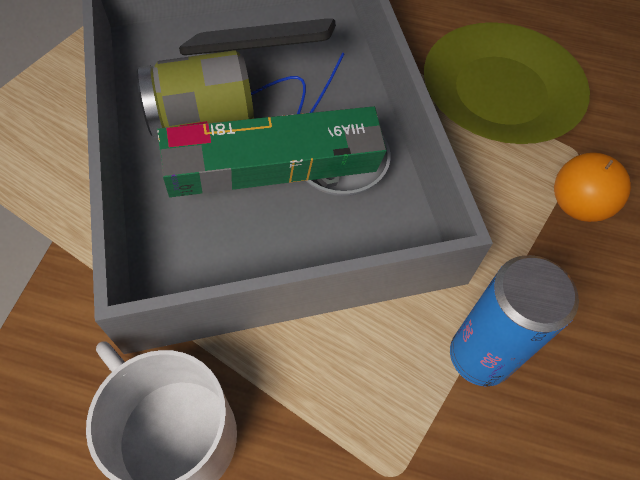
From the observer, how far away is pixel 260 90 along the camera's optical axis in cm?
60.6

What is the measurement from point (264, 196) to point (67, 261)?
186 mm

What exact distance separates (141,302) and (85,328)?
101 mm

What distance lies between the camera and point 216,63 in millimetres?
521

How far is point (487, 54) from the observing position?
0.641 meters

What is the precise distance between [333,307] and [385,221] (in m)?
0.103

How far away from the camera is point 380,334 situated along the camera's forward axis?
1.577 ft

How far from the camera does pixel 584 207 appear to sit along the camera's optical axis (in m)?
0.505

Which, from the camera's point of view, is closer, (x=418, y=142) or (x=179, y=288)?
(x=179, y=288)

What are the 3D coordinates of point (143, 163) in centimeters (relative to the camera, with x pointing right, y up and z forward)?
(-17.3, 7.5, 55.7)

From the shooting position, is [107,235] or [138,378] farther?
[107,235]

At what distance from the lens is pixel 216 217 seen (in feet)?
1.736

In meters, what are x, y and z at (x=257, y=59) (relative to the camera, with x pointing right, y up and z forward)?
(-0.069, 0.200, 0.630)

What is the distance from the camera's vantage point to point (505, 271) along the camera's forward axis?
1.190 ft

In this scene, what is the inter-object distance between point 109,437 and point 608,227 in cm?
46.9

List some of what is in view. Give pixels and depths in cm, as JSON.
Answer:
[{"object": "box", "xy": [270, 150], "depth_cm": 48.1}, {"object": "can", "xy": [513, 319], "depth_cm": 35.0}]

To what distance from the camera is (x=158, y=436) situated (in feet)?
1.417

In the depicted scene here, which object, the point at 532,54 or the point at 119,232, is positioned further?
the point at 532,54
